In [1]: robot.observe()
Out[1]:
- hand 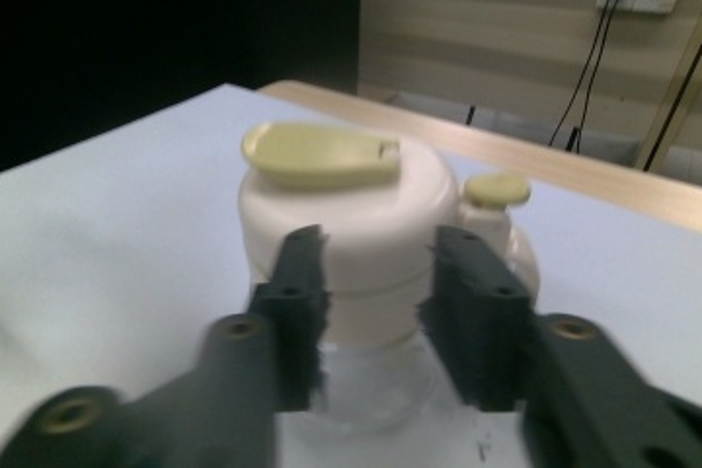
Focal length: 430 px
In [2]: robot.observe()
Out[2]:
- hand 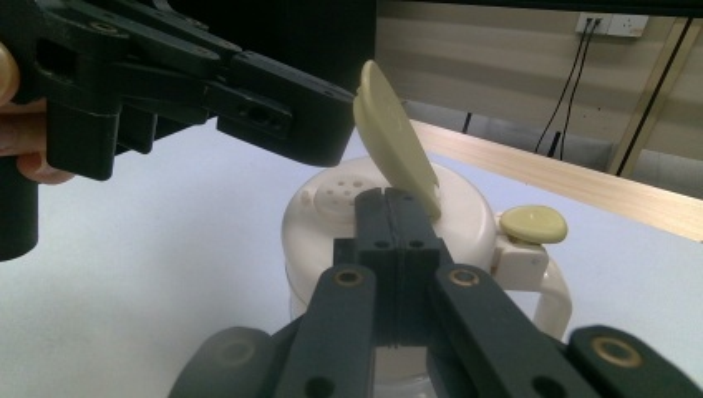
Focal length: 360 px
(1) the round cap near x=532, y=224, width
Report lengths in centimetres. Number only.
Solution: 2.2
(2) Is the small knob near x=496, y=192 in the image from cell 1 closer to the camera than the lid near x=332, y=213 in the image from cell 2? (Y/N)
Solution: N
